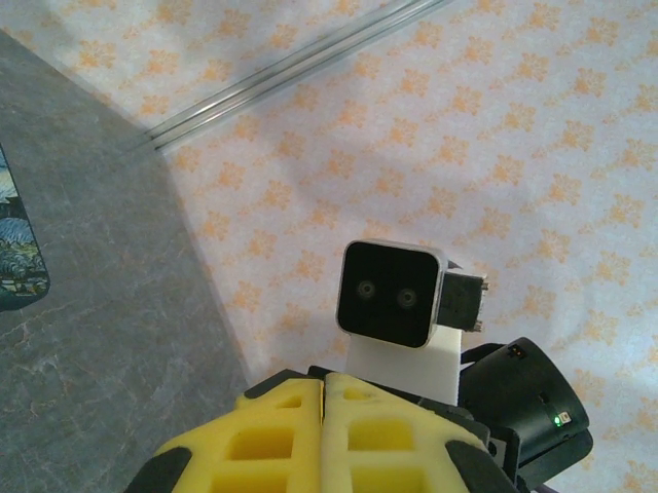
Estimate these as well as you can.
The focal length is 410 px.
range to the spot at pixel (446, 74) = 71 cm.
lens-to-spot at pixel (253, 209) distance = 73 cm.
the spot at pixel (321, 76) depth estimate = 74 cm.
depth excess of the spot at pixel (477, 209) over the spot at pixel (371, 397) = 59 cm.
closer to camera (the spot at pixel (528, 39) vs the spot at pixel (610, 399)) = The spot at pixel (610, 399).
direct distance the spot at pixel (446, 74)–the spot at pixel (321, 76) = 22 cm.
